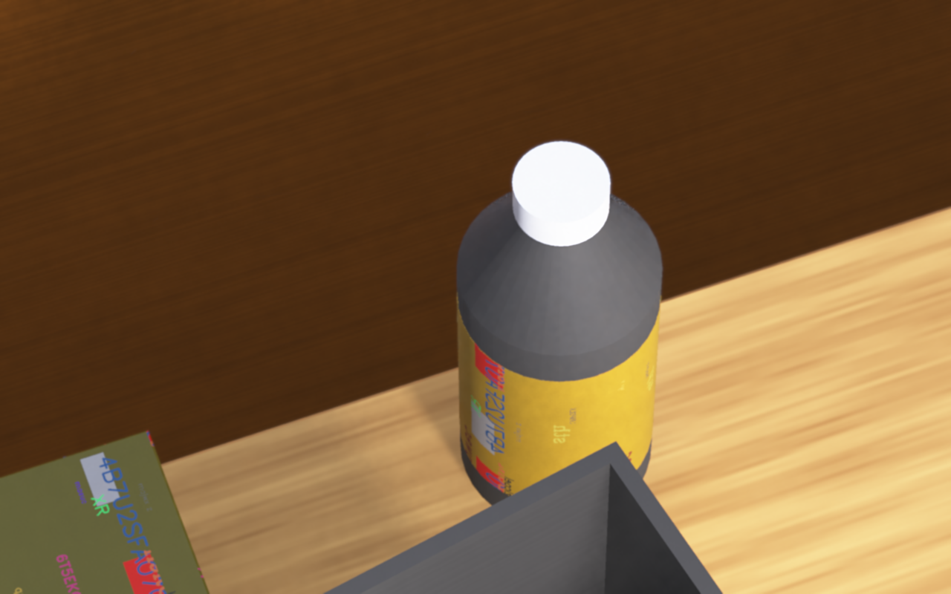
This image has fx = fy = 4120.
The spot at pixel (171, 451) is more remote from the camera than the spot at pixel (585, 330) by 2.4 feet.
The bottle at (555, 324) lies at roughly 4.2 feet from the camera.
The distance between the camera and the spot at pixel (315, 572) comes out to 4.5 feet.
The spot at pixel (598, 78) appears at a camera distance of 6.2 feet.
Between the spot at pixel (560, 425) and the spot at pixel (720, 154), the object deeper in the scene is the spot at pixel (720, 154).
